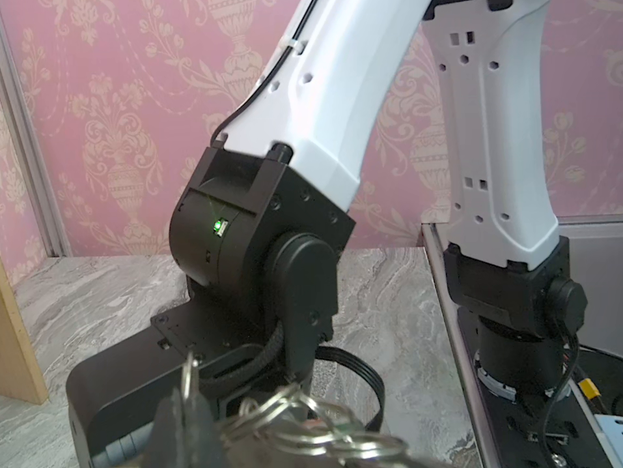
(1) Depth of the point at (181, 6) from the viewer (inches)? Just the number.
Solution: 26.0
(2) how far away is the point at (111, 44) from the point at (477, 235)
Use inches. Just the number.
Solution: 25.2
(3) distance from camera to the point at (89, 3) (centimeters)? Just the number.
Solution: 66.0
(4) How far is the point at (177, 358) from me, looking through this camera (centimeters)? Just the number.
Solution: 20.0
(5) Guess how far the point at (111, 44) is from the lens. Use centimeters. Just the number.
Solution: 69.2
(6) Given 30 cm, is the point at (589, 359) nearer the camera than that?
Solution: no
